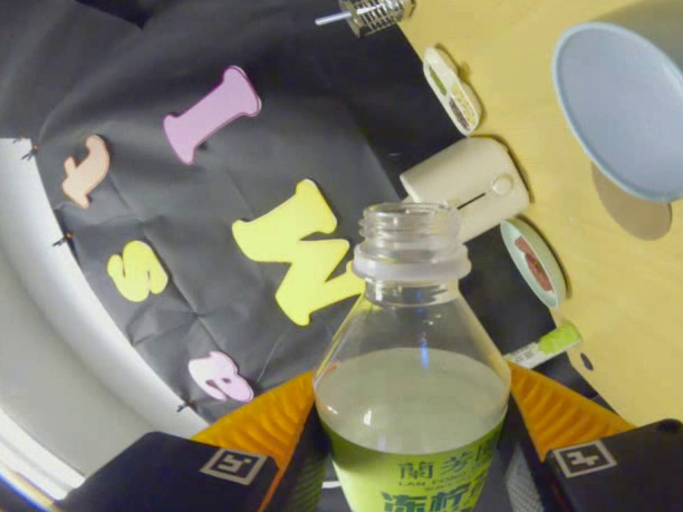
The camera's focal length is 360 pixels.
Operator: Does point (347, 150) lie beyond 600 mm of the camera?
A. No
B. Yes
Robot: B
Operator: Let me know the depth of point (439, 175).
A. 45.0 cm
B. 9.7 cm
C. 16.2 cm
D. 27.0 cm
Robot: A
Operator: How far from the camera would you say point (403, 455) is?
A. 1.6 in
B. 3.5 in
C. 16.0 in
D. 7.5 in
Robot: B
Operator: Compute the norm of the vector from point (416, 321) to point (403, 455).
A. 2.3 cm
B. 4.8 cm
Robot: B
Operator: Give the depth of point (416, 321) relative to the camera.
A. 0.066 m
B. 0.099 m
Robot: B
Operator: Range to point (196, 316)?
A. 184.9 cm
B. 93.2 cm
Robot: B
